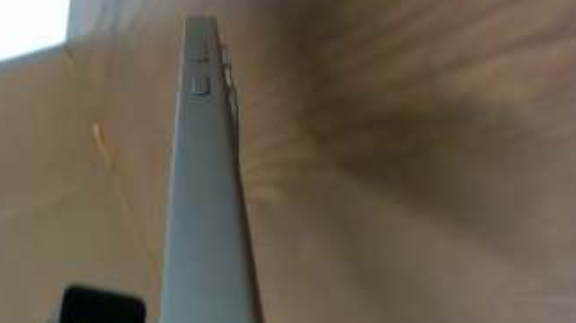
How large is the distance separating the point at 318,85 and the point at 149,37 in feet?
0.831

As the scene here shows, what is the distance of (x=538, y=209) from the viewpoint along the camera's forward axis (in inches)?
8.93

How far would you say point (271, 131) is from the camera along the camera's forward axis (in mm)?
381

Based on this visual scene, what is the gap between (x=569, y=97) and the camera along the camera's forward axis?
0.201 metres

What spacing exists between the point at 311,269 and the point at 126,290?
487 millimetres

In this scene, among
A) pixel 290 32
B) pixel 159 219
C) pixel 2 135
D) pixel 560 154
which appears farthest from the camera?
pixel 2 135

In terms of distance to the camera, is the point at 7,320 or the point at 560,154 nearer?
the point at 560,154

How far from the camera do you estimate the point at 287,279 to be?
44.2cm

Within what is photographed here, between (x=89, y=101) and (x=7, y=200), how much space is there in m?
0.186

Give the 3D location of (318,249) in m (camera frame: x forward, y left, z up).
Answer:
(0.383, -0.019, -0.058)

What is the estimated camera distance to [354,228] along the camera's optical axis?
33.6 cm

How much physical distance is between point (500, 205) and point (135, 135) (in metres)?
0.507

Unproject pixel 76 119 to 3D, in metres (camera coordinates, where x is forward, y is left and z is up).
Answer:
(0.826, 0.317, 0.064)

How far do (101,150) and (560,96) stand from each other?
72.9cm

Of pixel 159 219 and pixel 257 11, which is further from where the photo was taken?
pixel 159 219

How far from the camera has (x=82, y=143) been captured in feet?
2.690

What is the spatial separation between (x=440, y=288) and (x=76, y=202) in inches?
24.97

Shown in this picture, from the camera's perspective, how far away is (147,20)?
502 millimetres

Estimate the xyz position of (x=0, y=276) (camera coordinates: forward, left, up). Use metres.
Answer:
(0.731, 0.393, -0.157)

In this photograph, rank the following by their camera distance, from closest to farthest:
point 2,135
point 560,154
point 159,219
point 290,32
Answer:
point 560,154
point 290,32
point 159,219
point 2,135

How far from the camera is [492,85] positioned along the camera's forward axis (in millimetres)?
223

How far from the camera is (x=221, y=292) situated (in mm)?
74
